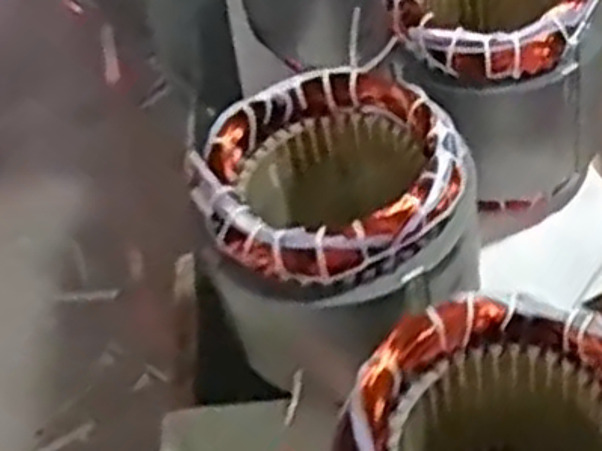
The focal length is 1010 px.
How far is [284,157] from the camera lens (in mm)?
637

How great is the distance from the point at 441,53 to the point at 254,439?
263 millimetres

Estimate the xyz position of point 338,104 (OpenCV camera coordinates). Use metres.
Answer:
(0.023, -0.073, 0.617)

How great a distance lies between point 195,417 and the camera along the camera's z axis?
647mm

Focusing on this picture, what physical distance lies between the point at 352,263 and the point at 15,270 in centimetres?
148.1

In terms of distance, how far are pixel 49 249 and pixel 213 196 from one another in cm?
146.2

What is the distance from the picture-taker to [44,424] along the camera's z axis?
1.716m

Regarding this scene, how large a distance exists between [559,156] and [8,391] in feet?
4.281

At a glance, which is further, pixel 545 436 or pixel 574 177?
pixel 574 177

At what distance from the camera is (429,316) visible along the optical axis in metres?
0.480

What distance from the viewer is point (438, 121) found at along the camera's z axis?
57.2 centimetres

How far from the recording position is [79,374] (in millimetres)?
1715

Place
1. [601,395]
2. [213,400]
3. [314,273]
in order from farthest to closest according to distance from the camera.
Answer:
[213,400], [314,273], [601,395]

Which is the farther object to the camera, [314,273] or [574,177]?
[574,177]

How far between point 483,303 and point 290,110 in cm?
18.9

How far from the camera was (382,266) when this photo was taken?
54.6 cm

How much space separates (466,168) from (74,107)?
5.855 ft

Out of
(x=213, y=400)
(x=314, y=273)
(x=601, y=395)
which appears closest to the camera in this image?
(x=601, y=395)

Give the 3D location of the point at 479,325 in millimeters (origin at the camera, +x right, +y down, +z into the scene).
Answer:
(87, 49, 494)

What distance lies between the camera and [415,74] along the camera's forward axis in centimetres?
65.4

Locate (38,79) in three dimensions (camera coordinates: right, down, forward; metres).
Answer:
(-0.523, -0.304, 2.209)

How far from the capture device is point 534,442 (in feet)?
1.930
